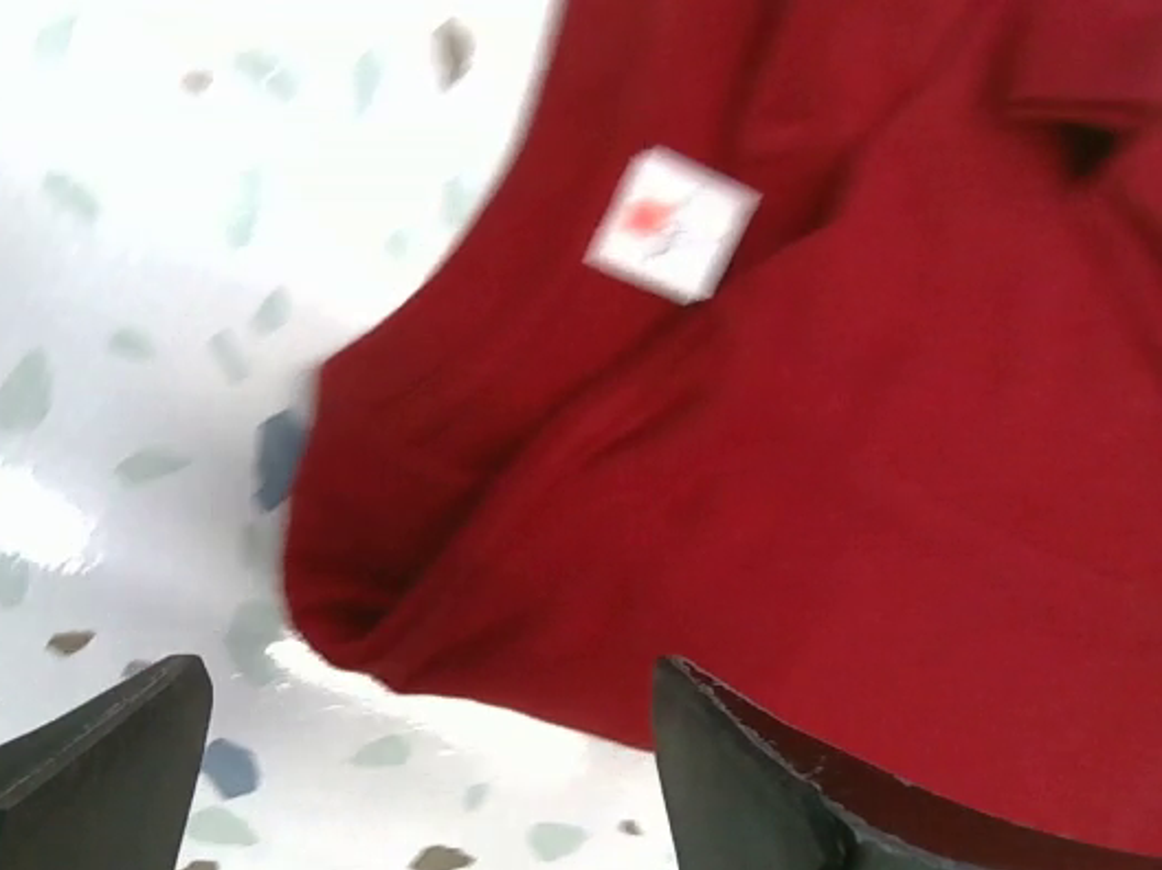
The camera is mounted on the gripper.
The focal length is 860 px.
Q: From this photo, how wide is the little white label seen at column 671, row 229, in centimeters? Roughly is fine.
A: About 3 cm
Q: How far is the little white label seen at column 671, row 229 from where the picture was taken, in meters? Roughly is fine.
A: About 0.19 m
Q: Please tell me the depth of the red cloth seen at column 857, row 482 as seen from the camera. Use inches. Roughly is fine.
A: About 9 in
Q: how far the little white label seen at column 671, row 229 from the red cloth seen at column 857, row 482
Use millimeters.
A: About 81 mm
